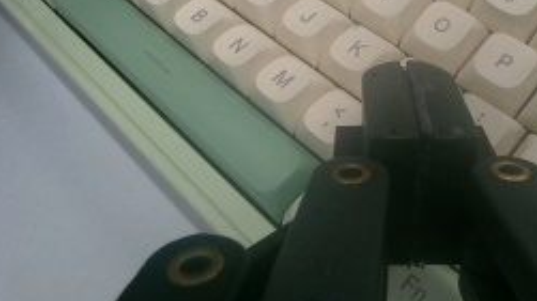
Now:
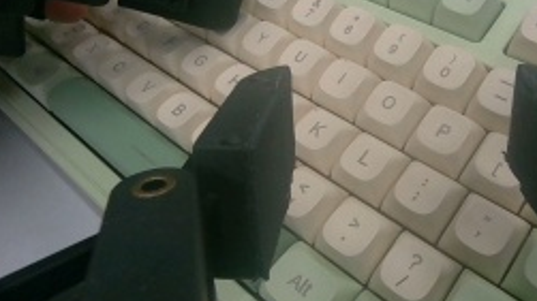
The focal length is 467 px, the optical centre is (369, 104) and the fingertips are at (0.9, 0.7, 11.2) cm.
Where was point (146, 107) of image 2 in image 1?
[161, 10]
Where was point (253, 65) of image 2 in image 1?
out of view
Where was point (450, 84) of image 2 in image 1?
[515, 10]
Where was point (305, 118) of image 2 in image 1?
[343, 36]
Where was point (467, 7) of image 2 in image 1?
out of view
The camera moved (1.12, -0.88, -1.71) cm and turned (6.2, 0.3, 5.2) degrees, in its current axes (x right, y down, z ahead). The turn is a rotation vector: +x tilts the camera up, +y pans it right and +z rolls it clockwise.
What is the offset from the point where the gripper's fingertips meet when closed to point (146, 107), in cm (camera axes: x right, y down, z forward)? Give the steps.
In image 1: (161, 10)
Lens distortion: small
Without the rotation = (161, 10) rotated by (-6.2, -0.3, -5.2) degrees = (156, 80)
Disparity in y = 80 - 107 = -27 px
Pixels from centre = 80 - 104 = -24 px
Depth = (focal length × move down - pixels from centre × move ahead) / disparity = (467 × (-0.88) - (-24) × (-1.71)) / (-27) = (-410.96 - 41.04) / (-27) = -452 / (-27) = 16.7 cm
Right of the camera = (x - centre x) × depth / focal length = (146 - 369) × 16.7 / 467 = -8.0 cm
Down from the camera = (y - centre y) × depth / focal length = (107 - 104) × 16.7 / 467 = 0.1 cm
From the fingertips = (right, down, depth) - fingertips = (-8.0, 0.1, 16.7) - (0.9, 0.7, 11.2) = (-8.9, -0.6, 5.5) cm
If I closed now, would that point be between the fingertips? no
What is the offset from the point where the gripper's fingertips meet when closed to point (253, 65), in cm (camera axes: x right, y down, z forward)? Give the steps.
In image 1: out of view, so can't triangulate
Estimated depth ≈ 16.9 cm
Right of the camera = (x - centre x) × depth / focal length = (253 - 369) × 16.9 / 467 = -4.2 cm
Down from the camera = (y - centre y) × depth / focal length = (65 - 104) × 16.9 / 467 = -1.4 cm
From the fingertips = (right, down, depth) - fingertips = (-4.2, -1.4, 16.9) - (0.9, 0.7, 11.2) = (-5.1, -2.1, 5.7) cm
If I closed now, would that point be between the fingertips? no
